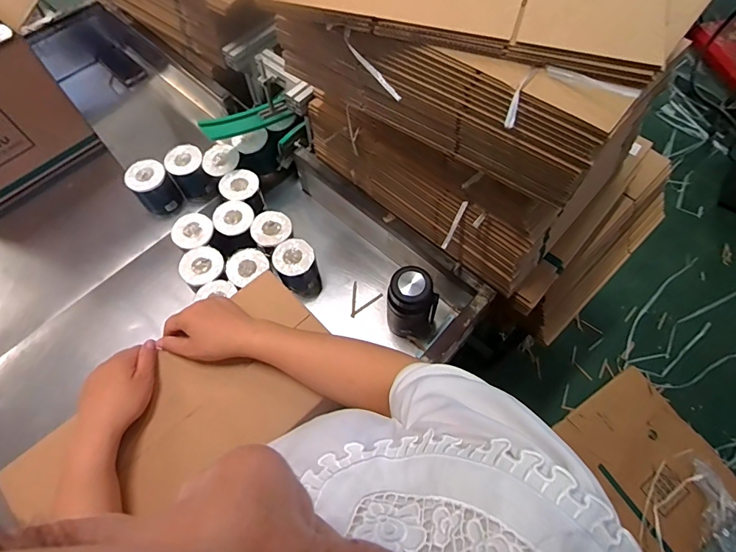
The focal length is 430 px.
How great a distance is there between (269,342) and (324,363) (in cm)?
7.6

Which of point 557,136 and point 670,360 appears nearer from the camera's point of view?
point 557,136

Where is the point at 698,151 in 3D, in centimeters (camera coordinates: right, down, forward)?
(149.2, -56.4, 189.1)

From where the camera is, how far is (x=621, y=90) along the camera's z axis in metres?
0.51

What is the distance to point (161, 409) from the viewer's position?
0.55 metres

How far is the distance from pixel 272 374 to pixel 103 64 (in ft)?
4.40

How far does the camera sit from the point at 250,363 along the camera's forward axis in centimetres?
56.6

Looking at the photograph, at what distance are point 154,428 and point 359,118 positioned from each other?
678mm

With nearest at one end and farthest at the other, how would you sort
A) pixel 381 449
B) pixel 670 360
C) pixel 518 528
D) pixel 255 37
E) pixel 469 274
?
pixel 518 528 → pixel 381 449 → pixel 469 274 → pixel 255 37 → pixel 670 360

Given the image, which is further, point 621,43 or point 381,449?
point 621,43

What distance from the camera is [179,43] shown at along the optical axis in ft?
3.81

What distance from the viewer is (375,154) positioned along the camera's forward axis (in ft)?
3.03

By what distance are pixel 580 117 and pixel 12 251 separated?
1315 millimetres

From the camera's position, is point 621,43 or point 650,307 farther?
point 650,307

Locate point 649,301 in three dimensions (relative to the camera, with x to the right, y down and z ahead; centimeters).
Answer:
(116.5, 10.5, 173.8)

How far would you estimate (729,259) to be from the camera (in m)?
1.70

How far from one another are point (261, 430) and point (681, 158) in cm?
218.2

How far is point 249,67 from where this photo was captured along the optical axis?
1.06m

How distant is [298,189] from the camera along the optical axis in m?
1.20

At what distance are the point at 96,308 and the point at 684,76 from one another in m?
2.70

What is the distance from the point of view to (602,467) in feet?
5.57

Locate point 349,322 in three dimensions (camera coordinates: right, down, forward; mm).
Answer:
(-43, 112, 1041)

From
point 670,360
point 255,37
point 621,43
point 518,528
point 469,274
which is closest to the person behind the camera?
point 518,528
